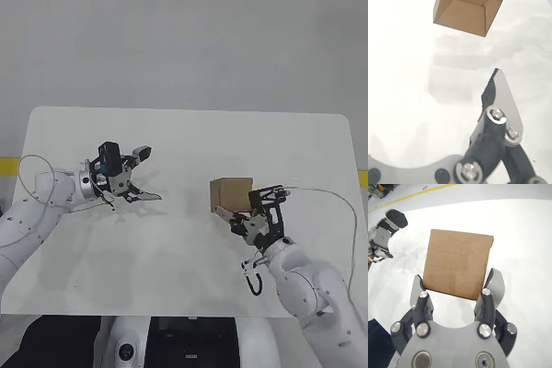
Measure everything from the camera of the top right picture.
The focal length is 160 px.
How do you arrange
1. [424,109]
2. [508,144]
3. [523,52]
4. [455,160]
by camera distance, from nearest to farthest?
[455,160], [508,144], [424,109], [523,52]

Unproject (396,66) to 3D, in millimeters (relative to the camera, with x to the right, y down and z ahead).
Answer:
(-115, -45, 286)

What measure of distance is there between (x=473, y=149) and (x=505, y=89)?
47mm

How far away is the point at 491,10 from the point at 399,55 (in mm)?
185

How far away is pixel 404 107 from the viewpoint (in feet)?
0.798

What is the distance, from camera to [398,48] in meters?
0.315

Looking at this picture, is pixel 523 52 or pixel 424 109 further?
pixel 523 52

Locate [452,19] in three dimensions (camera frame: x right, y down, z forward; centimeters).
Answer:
(-0.8, -10.1, 22.1)

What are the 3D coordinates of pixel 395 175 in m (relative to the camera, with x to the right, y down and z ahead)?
(-0.023, 0.031, 0.060)

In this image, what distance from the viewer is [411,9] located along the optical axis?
0.418m

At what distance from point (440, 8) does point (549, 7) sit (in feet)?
1.519

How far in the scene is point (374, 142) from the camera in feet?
0.668

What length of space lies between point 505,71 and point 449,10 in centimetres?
16.5

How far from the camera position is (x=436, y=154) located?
0.217 metres

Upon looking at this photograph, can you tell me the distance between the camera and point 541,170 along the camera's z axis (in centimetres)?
23.7

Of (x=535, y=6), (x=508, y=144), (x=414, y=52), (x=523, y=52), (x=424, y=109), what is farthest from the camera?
(x=535, y=6)

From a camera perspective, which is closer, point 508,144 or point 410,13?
point 508,144

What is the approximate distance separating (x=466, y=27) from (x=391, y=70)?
152mm

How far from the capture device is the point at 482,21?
0.230 m

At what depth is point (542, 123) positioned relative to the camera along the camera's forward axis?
0.280 meters

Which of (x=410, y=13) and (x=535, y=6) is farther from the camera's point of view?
(x=535, y=6)

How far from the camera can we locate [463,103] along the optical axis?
0.271m

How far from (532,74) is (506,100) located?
0.855 ft
